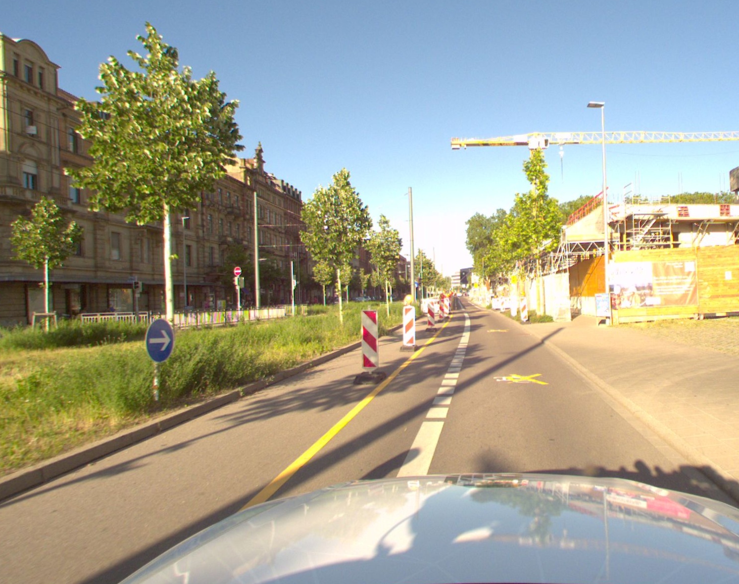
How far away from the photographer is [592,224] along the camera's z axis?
116 ft

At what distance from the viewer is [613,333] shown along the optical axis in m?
13.7

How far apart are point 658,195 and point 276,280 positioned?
47721 mm

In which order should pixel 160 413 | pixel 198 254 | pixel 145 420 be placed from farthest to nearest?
1. pixel 198 254
2. pixel 160 413
3. pixel 145 420

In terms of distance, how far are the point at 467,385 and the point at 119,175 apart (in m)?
6.58

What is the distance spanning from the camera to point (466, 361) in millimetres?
10542

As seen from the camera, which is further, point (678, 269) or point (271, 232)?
point (271, 232)

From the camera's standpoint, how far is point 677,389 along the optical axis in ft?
19.3

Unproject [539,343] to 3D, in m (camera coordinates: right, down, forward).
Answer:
(5.12, 1.52, 13.59)

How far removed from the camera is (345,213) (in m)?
18.1

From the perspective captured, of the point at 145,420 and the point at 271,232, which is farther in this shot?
the point at 271,232

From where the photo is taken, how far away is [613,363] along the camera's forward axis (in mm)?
8597

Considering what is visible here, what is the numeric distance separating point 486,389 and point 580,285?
22.2 meters

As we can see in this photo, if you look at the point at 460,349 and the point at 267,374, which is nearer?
the point at 267,374

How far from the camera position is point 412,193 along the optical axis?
124 feet

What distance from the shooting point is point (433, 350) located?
1277 cm

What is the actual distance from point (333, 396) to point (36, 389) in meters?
4.09

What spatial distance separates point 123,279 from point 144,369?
34601 millimetres

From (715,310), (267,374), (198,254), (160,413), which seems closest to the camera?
(160,413)

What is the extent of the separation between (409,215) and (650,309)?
23510mm

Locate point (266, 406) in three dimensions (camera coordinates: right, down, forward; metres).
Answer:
(-1.30, 1.52, 6.98)

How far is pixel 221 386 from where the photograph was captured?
814 centimetres

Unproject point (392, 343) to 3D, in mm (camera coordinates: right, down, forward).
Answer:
(837, 1559, 14832)
